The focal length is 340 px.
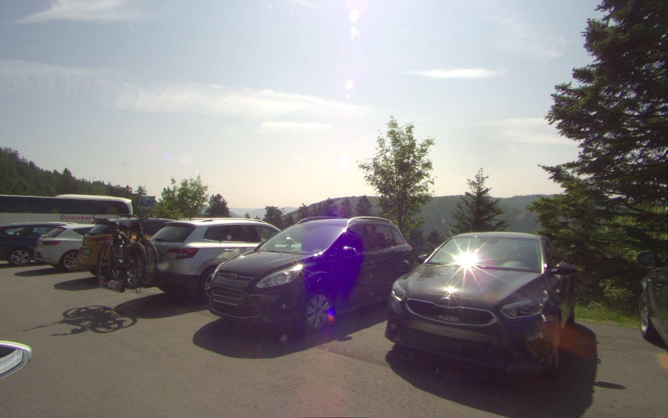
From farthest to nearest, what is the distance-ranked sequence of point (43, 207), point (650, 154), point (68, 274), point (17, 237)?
point (43, 207), point (17, 237), point (650, 154), point (68, 274)

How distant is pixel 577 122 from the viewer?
30.6ft

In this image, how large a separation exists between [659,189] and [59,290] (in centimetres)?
1369

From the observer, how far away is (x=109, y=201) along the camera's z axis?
26946 mm

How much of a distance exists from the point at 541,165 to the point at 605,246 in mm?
2760

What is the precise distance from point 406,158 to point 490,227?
1218 centimetres

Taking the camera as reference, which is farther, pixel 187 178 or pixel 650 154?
pixel 187 178

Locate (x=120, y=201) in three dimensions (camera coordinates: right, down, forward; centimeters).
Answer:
(-1718, -105, 2749)

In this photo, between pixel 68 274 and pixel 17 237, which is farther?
pixel 17 237

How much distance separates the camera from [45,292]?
7321 millimetres

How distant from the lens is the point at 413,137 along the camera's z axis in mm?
9925

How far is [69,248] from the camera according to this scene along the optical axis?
10638mm

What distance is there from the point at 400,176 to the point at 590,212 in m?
4.89

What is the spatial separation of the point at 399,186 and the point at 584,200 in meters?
4.84

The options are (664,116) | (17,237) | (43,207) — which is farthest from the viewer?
(43,207)

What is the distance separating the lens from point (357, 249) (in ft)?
20.6

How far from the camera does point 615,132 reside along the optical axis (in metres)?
9.84

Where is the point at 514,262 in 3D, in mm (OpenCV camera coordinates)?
(3127, 783, 5942)

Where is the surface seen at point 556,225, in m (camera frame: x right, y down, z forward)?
(6.69, 0.29, 10.29)

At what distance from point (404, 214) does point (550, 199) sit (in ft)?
14.9

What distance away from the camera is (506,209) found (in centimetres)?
1995

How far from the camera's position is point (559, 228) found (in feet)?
31.1

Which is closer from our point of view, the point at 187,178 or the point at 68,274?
the point at 68,274
